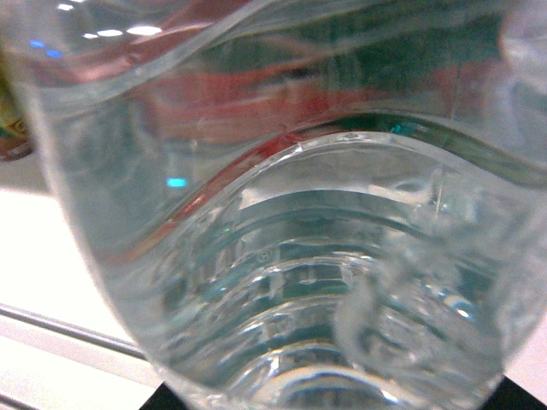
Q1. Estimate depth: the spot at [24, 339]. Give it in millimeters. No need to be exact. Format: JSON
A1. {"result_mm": 248}

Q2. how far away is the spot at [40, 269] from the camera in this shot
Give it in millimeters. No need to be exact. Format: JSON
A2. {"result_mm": 279}

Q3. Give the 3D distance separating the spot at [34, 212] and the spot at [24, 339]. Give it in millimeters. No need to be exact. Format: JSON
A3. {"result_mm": 136}

